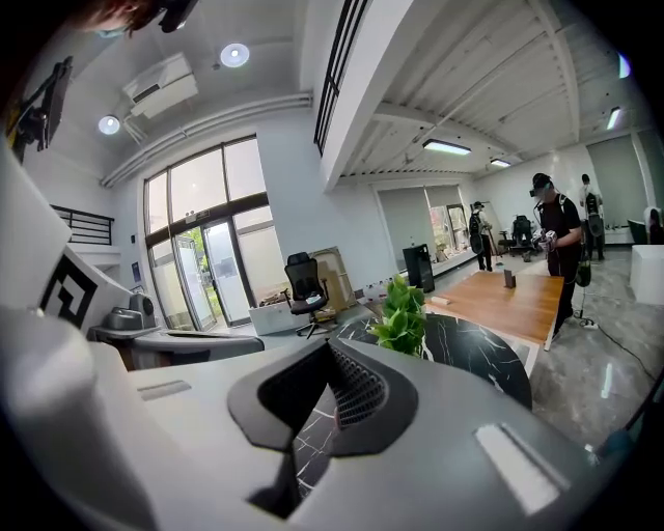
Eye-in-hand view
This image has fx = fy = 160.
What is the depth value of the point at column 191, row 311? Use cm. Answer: Maybe 276.4 cm.
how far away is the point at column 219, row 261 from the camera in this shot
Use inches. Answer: That's 118.9 in.
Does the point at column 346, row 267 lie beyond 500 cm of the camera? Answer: nope
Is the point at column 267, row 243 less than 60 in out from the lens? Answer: nope
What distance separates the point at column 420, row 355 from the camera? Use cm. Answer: The camera is 43.8 cm from the point at column 420, row 355.
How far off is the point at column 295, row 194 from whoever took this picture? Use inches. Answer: Roughly 118.8 in from the viewpoint.
